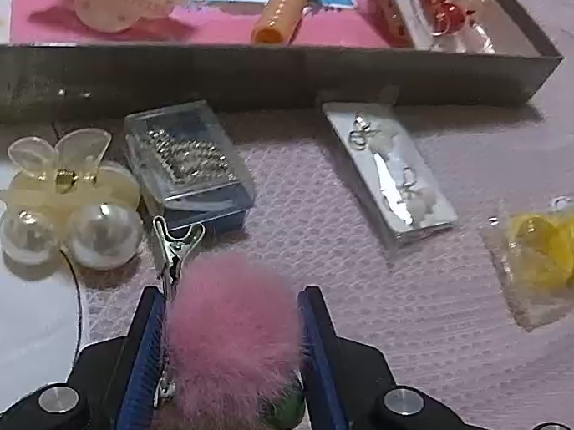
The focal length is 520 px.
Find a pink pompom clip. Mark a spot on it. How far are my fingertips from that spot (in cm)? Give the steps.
Where the fingertips would meet: at (227, 315), depth ≈ 13.1 cm
Pink pompom clip: at (236, 328), depth ≈ 9.4 cm
Ahead = object depth - fingertip depth = 9.4 - 13.1 = -3.7 cm
Right of the fingertips ≈ 0.2 cm
Down from the fingertips ≈ -0.7 cm
Total distance = sqrt(ahead^2 + right^2 + down^2) = sqrt((-3.7)^2 + 0.2^2 + (-0.7)^2) = 3.8 cm
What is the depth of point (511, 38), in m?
0.281
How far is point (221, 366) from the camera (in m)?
0.089
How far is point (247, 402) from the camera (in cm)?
8.9
